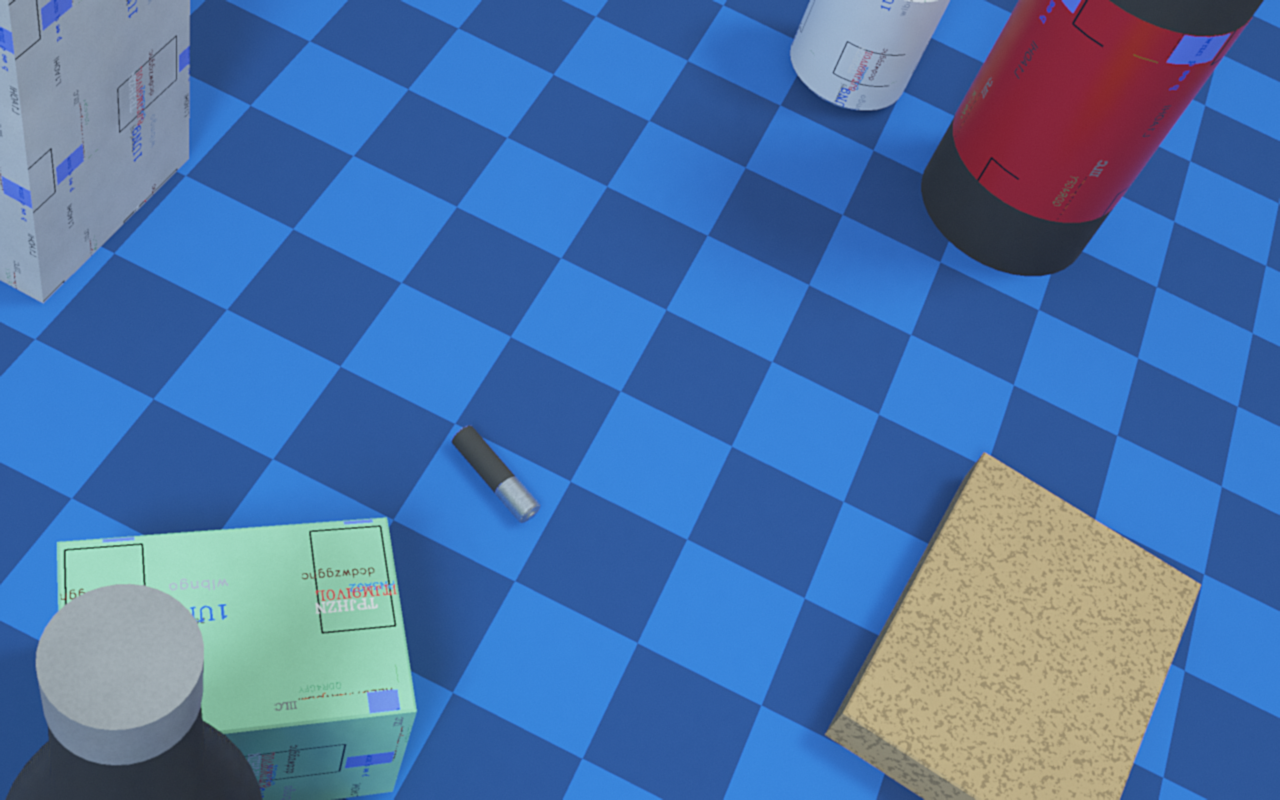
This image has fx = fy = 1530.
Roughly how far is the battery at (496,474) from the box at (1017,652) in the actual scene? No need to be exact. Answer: My estimate is 0.21 m.
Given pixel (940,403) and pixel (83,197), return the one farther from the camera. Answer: Farther: pixel (940,403)
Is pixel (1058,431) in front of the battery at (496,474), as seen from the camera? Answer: No.
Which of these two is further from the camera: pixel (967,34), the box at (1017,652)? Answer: My answer is pixel (967,34).
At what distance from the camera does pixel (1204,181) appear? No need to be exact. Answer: About 0.82 m.
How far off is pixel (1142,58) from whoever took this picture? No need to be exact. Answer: Roughly 0.63 m from the viewpoint.
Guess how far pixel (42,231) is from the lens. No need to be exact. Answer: Roughly 0.57 m.
